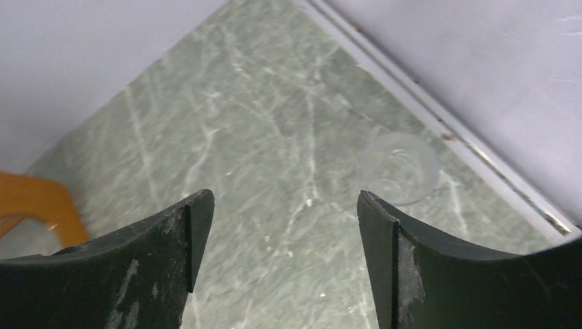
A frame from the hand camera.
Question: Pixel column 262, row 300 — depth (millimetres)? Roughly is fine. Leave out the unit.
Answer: 402

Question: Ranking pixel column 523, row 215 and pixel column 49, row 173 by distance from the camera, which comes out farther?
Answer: pixel column 49, row 173

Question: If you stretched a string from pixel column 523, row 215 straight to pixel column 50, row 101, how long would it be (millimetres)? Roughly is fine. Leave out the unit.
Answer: 718

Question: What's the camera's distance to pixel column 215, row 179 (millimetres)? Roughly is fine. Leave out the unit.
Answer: 462

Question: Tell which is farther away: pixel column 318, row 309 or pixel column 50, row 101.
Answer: pixel column 50, row 101

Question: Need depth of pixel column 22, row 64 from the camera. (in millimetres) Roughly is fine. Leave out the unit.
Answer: 424

